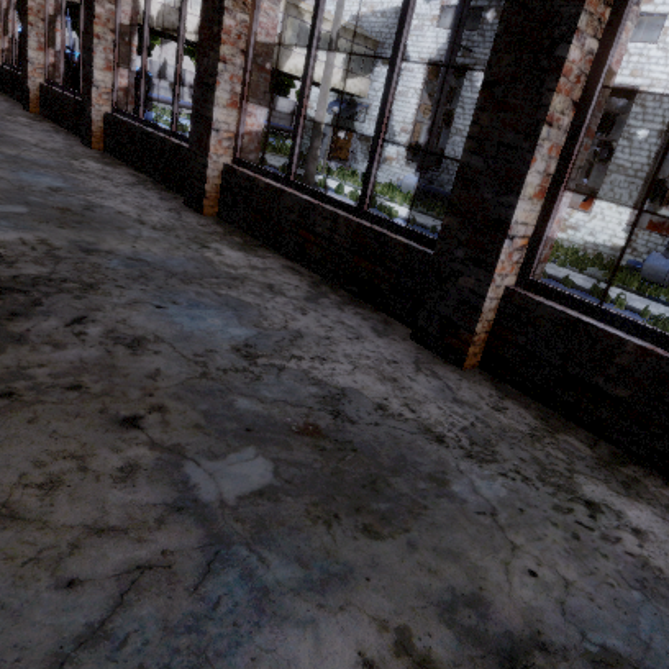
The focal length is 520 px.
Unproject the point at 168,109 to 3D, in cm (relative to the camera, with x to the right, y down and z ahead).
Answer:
(-1434, -1967, 4899)

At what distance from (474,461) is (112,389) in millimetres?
1953

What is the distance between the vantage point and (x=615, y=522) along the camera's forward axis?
2.53 metres

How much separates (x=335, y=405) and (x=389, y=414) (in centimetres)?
33

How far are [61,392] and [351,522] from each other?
1.57 m

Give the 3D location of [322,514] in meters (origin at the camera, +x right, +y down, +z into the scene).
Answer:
(-0.04, 0.77, 2.20)

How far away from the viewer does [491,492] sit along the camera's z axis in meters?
2.57

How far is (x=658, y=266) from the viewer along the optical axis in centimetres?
1882

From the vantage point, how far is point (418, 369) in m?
3.86

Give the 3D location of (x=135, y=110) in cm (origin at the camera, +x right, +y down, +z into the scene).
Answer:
(-1222, -1386, 3499)

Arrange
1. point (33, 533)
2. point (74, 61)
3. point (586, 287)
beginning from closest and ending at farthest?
point (33, 533)
point (586, 287)
point (74, 61)

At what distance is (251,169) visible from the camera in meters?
6.72

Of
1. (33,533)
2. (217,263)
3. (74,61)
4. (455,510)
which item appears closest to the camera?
(33,533)

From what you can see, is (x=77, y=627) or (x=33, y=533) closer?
(x=77, y=627)

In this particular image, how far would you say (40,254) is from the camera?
14.6 ft

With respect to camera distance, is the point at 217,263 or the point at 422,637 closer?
the point at 422,637

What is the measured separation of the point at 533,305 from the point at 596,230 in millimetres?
21277

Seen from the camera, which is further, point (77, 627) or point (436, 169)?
point (436, 169)

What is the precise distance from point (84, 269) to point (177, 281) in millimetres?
683

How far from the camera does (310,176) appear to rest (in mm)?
23180

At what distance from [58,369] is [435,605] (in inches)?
87.5

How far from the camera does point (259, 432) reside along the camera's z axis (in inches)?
106

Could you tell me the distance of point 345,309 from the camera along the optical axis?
15.8 feet
